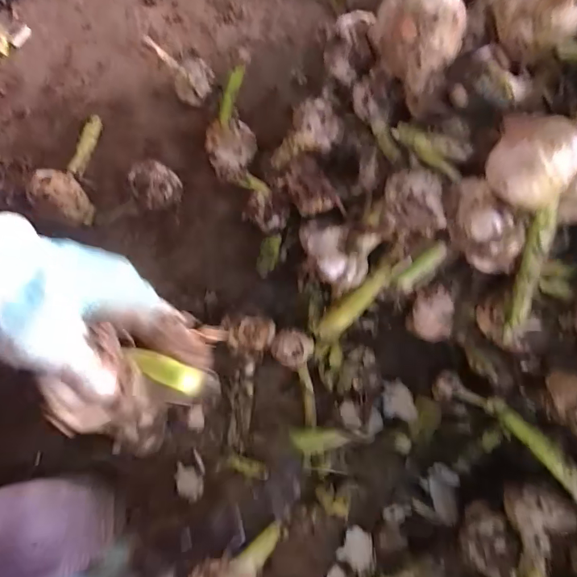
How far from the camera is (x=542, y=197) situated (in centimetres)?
20.2

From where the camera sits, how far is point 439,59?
0.238m

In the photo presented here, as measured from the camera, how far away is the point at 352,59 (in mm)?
350

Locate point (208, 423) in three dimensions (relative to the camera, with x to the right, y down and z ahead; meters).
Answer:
(-0.072, 0.121, 0.375)

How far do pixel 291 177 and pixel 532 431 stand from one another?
0.927 ft

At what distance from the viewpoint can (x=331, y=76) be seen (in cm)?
37.1

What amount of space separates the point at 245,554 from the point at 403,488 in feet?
0.468

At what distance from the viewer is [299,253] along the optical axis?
0.404m

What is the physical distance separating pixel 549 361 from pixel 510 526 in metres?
0.134

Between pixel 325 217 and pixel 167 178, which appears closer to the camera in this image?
pixel 325 217

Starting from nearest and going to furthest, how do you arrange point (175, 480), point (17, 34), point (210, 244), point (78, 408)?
point (78, 408), point (175, 480), point (210, 244), point (17, 34)

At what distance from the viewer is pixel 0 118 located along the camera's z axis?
453 mm

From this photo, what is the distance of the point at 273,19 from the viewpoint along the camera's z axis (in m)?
0.477

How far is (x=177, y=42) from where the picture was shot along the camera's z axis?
1.573 feet

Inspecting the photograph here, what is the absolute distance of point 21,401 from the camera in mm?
412

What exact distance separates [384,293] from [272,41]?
325 millimetres

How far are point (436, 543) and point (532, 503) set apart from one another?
88 mm

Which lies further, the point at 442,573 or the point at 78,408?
the point at 442,573

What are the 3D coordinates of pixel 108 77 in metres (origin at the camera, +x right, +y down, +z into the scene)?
(-0.202, -0.238, 0.469)

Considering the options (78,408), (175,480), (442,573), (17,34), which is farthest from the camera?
(17,34)

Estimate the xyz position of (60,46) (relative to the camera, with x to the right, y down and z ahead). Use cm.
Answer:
(-26.1, -27.8, 47.9)

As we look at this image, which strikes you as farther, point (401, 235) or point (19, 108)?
point (19, 108)

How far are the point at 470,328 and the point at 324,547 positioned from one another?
0.722 feet
